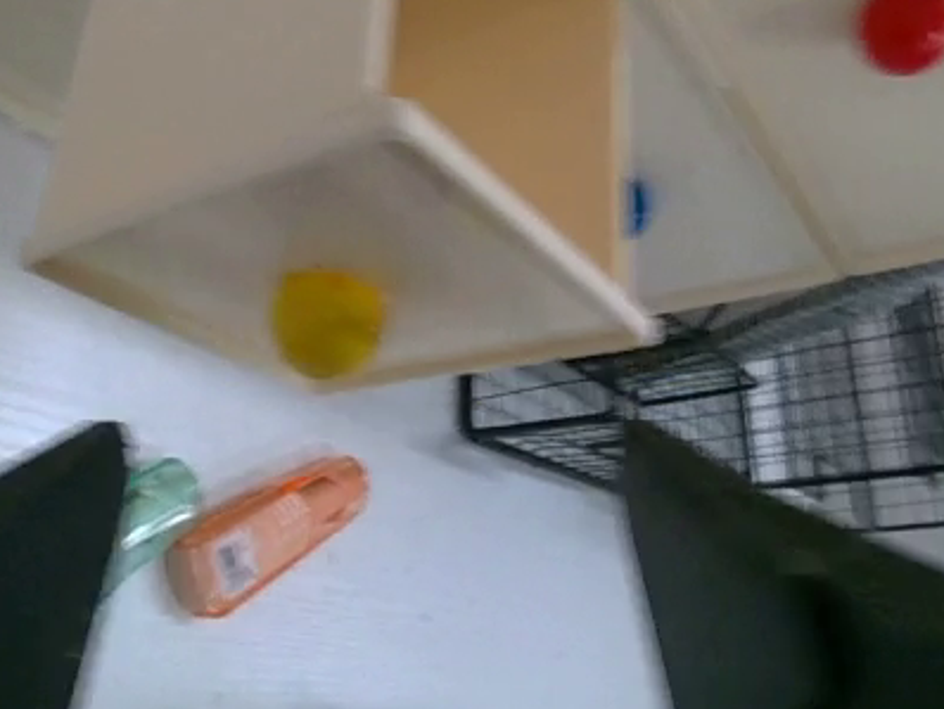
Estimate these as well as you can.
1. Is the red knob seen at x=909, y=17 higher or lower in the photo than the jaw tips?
Higher.
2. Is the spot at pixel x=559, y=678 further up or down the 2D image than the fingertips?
Down.
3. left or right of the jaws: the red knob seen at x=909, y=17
Right.
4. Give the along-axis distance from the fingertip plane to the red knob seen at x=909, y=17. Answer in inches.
3.2 inches.
